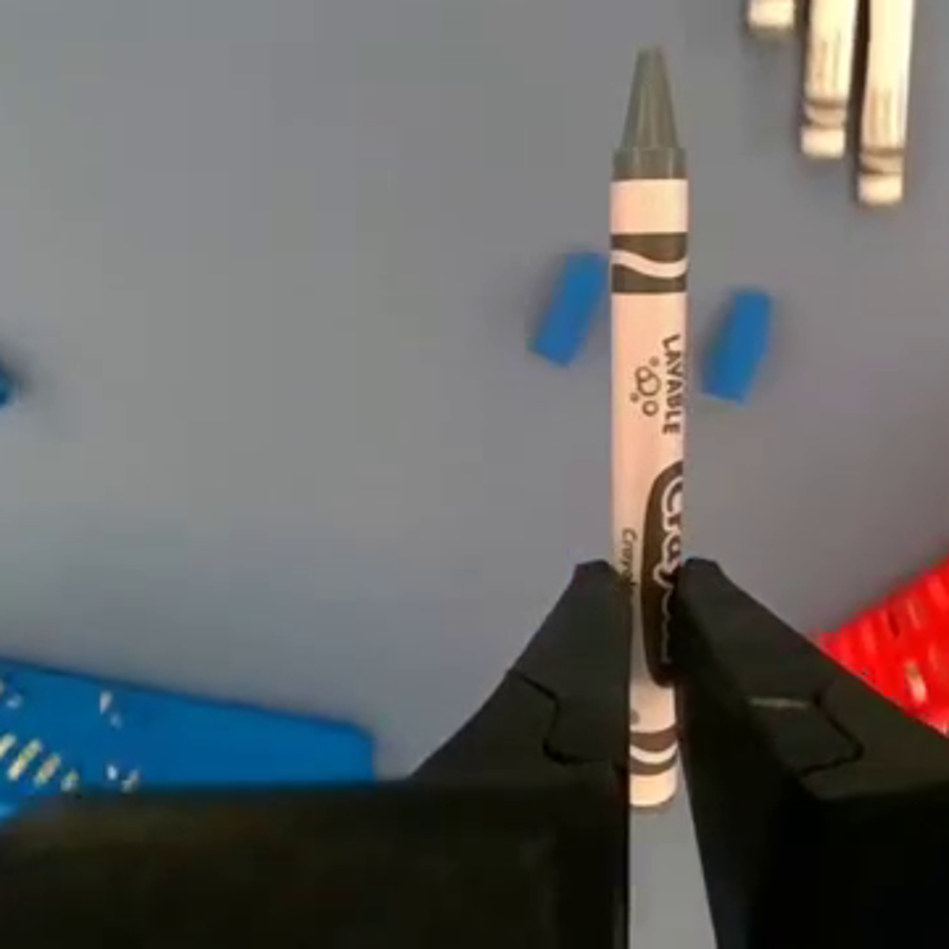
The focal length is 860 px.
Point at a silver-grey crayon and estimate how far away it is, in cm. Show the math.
Pixel: (644, 315)
Edges: (649, 51), (649, 807)
Size in pixels = 807 − 51 = 756 px
Physical size ≈ 8.7 cm
Distance = focal length × physical size / size in pixels = 860 × 8.7 / 756 = 9.9 cm
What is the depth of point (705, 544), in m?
0.227
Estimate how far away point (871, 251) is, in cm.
19.0
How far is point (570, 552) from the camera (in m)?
0.229
